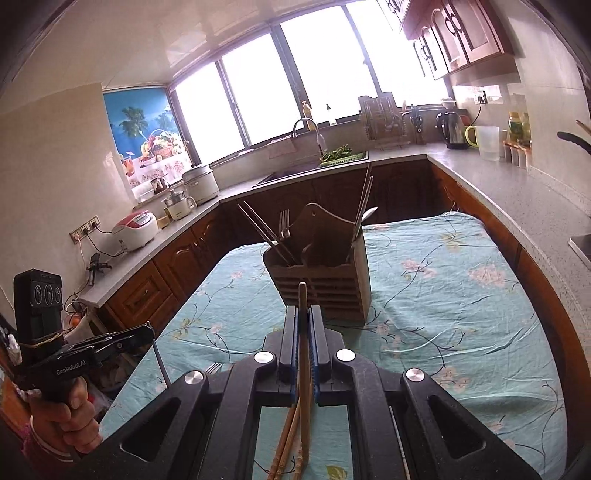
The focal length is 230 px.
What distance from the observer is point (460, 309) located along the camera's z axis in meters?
0.272

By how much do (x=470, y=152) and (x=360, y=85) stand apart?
1.066 meters

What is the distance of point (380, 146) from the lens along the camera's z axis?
1350 mm

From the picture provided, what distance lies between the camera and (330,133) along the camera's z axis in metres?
1.530

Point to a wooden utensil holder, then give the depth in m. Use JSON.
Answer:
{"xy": [319, 284], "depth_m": 0.318}

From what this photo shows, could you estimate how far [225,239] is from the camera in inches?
60.95

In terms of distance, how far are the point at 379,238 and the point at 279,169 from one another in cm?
147.8

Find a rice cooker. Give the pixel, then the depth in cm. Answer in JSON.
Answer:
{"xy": [135, 229], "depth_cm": 103.7}

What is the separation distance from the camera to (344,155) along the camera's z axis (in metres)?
1.273

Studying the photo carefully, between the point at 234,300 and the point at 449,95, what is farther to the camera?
the point at 449,95

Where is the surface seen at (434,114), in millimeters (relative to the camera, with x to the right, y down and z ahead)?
(936, -965, 1160)

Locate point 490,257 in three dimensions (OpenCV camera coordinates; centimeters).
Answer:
(36.5, 1.0, 32.2)

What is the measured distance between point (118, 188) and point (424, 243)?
6.072ft

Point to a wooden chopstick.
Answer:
(303, 354)

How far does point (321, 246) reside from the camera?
33.7 centimetres

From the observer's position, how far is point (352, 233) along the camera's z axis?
1.038 ft

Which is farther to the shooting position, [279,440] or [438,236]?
[438,236]

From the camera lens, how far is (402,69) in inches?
47.64

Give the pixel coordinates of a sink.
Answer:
[295,173]

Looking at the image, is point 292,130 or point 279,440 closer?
point 279,440

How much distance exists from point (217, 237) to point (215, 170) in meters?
0.865
